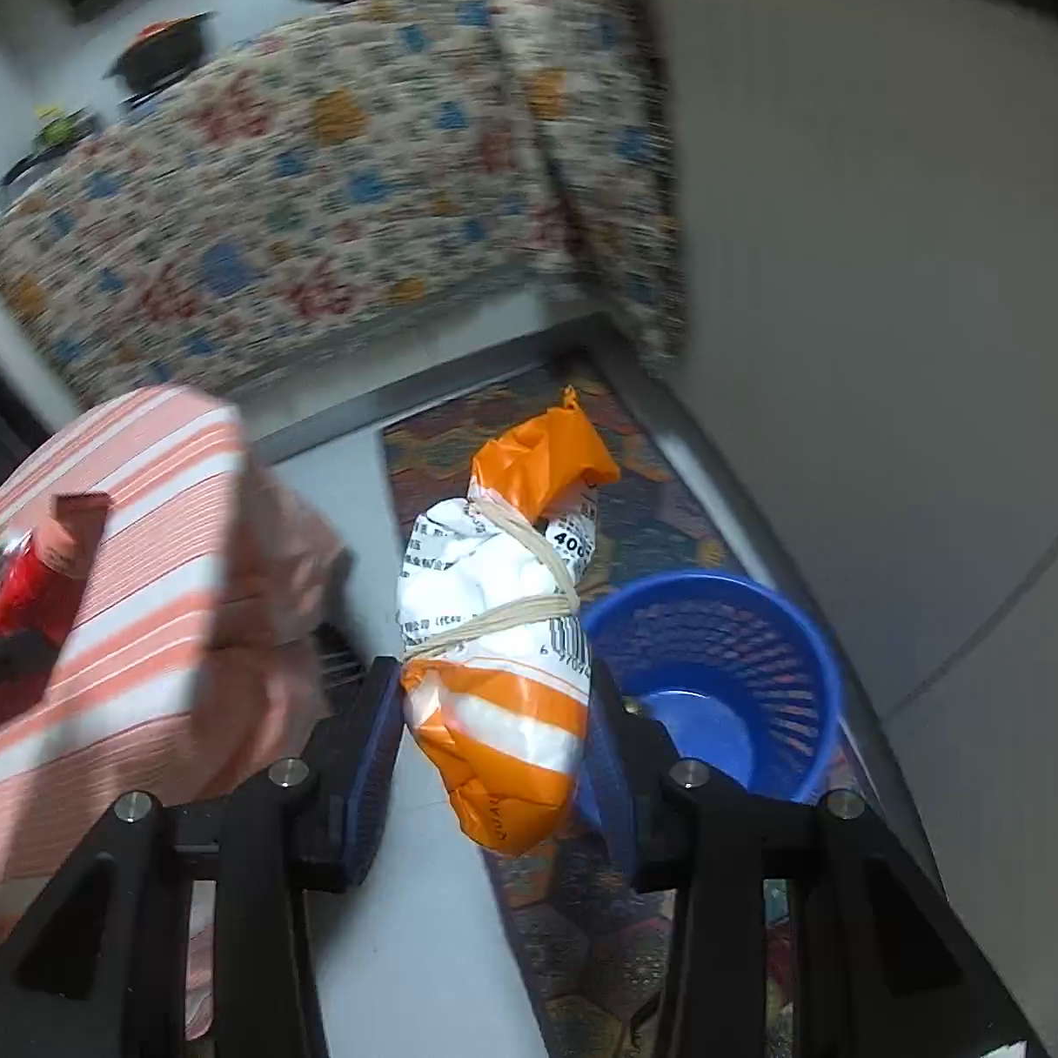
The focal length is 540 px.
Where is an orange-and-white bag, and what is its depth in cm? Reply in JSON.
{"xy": [494, 679], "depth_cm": 9.8}
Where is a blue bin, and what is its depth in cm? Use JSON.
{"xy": [716, 655], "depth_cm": 49.4}
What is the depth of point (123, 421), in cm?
49.5
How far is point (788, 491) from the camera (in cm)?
53.9
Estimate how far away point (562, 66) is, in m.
0.49
